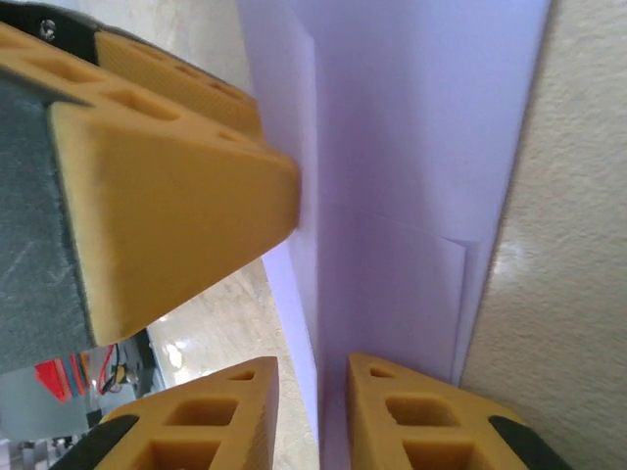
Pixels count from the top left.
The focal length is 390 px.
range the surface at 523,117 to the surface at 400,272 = 0.038 metres
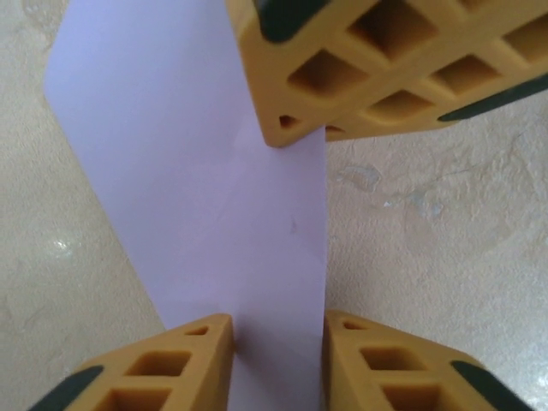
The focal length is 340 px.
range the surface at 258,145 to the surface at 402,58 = 0.054 metres
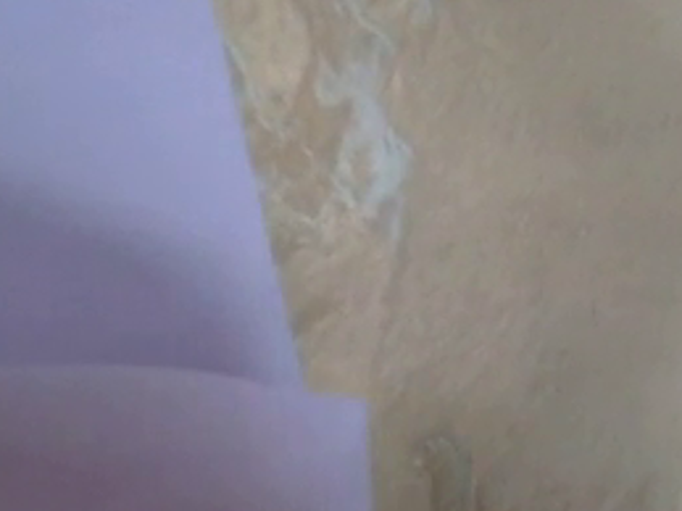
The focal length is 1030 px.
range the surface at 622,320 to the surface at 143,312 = 0.097 metres
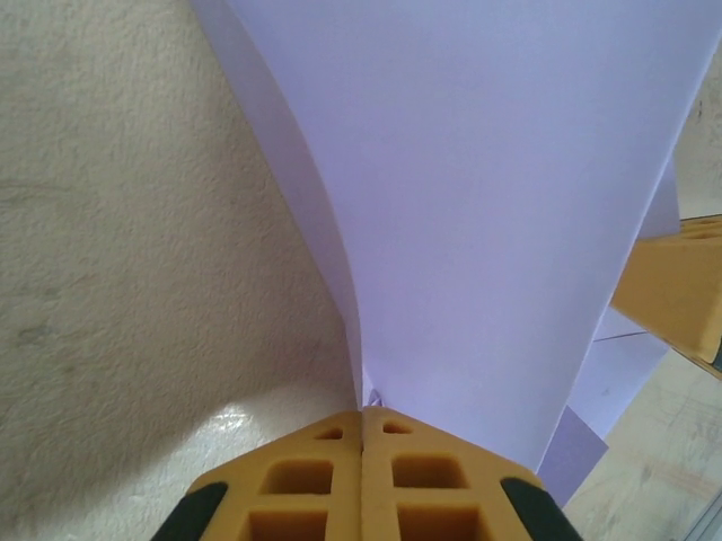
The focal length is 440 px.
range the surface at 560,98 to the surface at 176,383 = 0.148 metres
